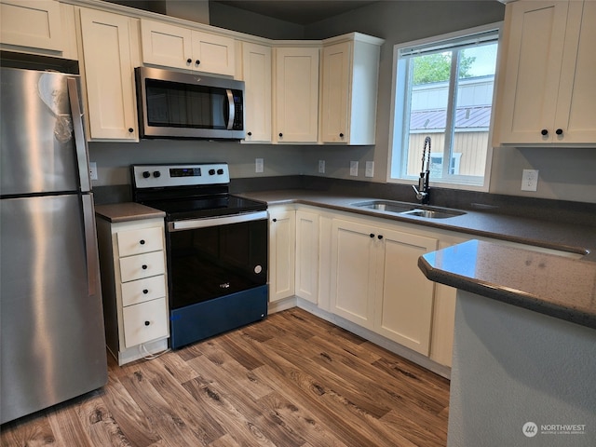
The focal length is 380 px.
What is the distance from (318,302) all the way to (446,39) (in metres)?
2.07

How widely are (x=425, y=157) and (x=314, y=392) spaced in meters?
1.74

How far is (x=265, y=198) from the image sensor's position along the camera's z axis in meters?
2.95

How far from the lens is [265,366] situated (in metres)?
2.34

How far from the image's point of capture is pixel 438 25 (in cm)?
264

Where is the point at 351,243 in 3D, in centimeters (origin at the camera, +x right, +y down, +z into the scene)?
(36, 14, 261)

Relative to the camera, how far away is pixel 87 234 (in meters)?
1.87

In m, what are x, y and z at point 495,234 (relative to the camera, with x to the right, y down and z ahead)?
(0.95, 0.05, 1.85)

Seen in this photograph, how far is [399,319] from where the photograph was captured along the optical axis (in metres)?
2.38

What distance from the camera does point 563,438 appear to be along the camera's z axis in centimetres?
83

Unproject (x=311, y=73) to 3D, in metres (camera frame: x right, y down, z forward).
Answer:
(0.11, -1.20, 3.08)

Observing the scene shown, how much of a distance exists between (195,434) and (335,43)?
273cm

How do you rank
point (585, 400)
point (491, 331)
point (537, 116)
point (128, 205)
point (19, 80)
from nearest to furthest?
point (585, 400), point (491, 331), point (19, 80), point (537, 116), point (128, 205)

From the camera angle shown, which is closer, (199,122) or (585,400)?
(585,400)

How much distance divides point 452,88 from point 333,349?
1967 mm

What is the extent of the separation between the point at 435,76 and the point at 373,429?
234cm

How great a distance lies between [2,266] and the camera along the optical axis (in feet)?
5.52

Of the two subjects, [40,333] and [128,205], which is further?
[128,205]

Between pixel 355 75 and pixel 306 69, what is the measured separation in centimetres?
43

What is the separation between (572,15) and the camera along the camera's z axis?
5.84ft

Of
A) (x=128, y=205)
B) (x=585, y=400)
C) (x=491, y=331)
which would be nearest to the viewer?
(x=585, y=400)

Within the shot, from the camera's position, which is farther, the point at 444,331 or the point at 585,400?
the point at 444,331

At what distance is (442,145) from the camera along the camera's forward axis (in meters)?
2.77
